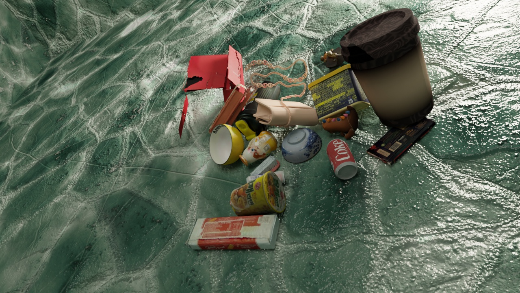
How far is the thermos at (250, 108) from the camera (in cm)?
112.6
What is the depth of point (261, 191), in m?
0.829
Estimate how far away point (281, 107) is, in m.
0.932
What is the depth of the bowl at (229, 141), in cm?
107.1
